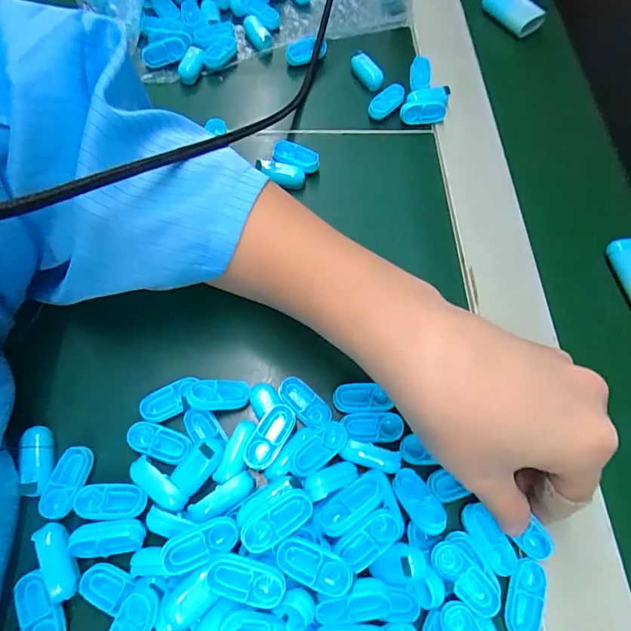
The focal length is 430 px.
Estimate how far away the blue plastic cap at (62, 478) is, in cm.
21.6
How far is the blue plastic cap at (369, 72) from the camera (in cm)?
34.4
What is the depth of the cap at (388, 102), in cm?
33.2
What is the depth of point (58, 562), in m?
0.198
